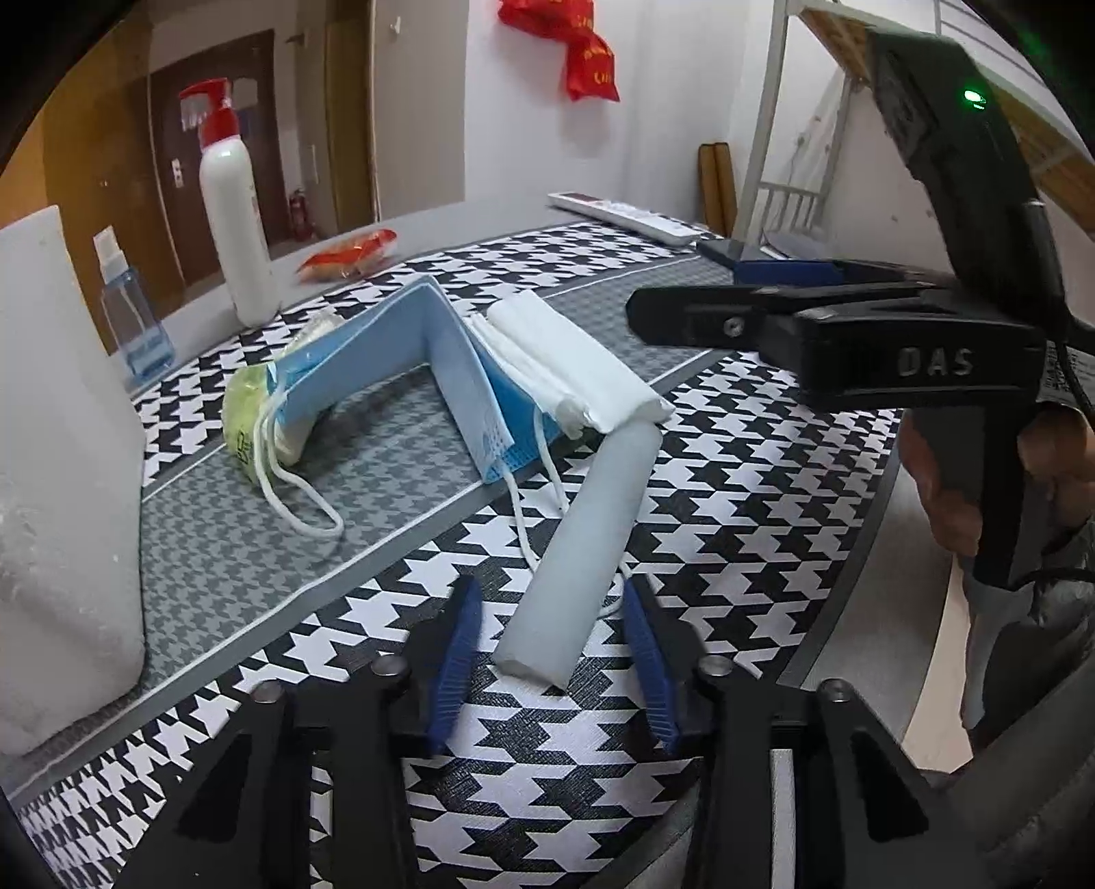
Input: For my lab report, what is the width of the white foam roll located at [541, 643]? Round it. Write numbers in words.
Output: One inch.
